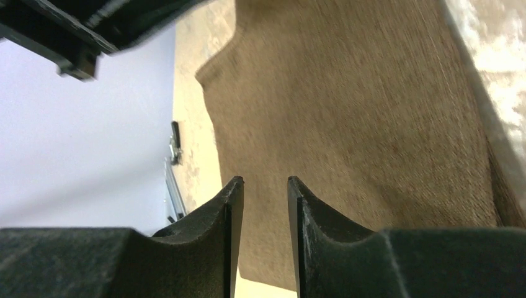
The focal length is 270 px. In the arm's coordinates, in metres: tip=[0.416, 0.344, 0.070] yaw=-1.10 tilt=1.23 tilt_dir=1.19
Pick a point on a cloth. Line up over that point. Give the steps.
Cloth: at (340, 99)
Spot straight below the gripper: (334, 173)
Error right in the image: about 0.007 m
Error up in the image: about 0.046 m
Image right, in the arm's axes = (cos(yaw), sin(yaw)) = (cos(-1.10), sin(-1.10)) = (0.454, -0.891)
Image up, in the arm's axes = (-sin(yaw), cos(yaw)) = (0.891, 0.454)
Move = error right * image right + error up * image up = 0.007 * (0.454, -0.891) + 0.046 * (0.891, 0.454) = (0.044, 0.015) m
Goal = tip + move = (0.416, 0.344) + (0.044, 0.015) = (0.460, 0.359) m
Length of the move = sqrt(0.044^2 + 0.015^2) = 0.046 m
Lined up before the move (within 0.02 m)? 0.046 >= 0.02, so no
